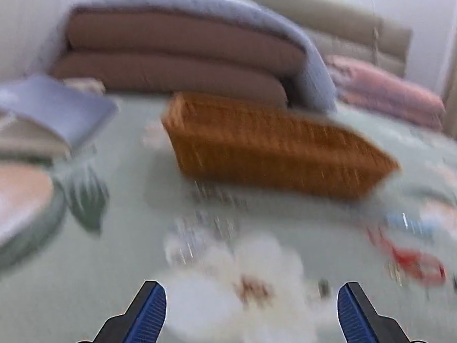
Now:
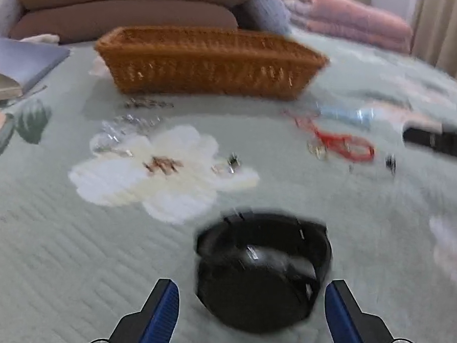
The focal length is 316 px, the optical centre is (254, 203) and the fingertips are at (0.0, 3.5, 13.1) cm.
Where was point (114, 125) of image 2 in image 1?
[188, 226]
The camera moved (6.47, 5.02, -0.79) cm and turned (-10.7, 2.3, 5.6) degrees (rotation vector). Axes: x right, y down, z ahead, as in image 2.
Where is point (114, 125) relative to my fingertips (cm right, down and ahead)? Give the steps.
In image 1: (188, 226)
Lens distortion: too large to triangulate
Estimated depth ≈ 27.5 cm
Right of the camera ≈ -13.4 cm
Down from the camera ≈ -7.4 cm
From the fingertips = (right, down, depth) − fingertips = (-13.4, -7.4, 27.5) − (0.0, 3.5, 13.1) = (-13.4, -10.9, 14.4) cm
Is that point where the fingertips would close? no
